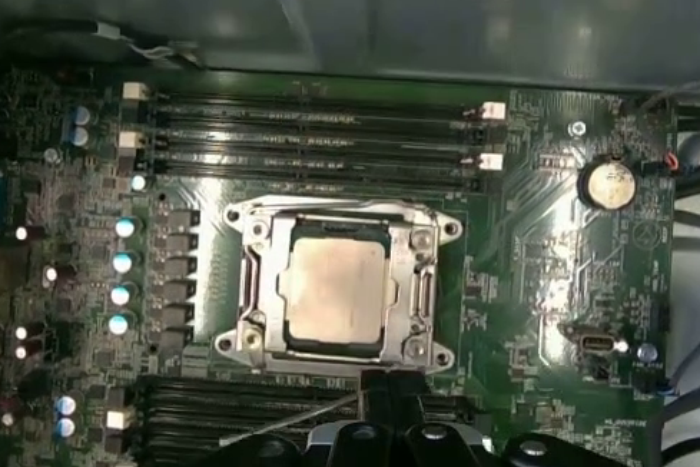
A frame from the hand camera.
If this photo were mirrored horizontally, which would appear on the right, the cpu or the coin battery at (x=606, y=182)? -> The cpu.
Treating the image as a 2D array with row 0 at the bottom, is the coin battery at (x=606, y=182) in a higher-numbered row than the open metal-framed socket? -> Yes.
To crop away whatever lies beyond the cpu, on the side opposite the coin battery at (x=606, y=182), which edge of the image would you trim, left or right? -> Left.
